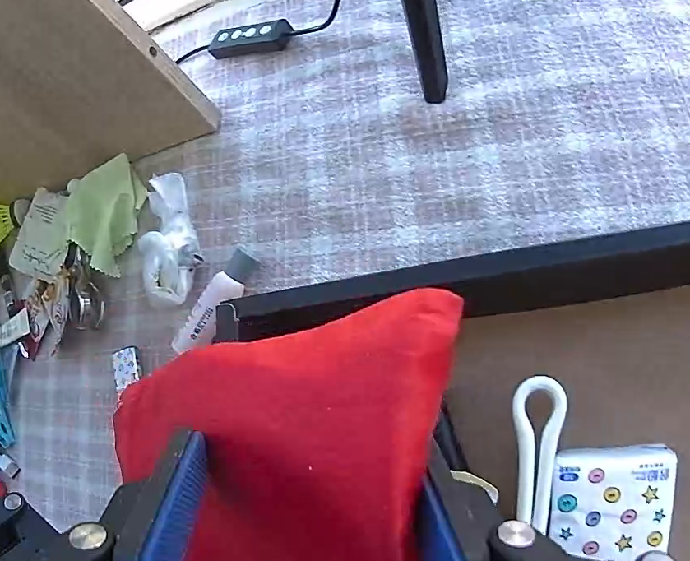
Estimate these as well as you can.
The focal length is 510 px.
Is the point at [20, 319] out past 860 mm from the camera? no
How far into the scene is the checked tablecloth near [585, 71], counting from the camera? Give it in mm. Somewhere near 225 mm.
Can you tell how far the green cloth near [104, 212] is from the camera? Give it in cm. Somewhere near 30.9 cm.
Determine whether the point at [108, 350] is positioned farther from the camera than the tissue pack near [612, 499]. yes
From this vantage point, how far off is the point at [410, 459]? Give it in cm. Somewhere near 9.0 cm.
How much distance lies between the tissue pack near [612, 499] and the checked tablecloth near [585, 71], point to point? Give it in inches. About 7.9 in, straight-line.
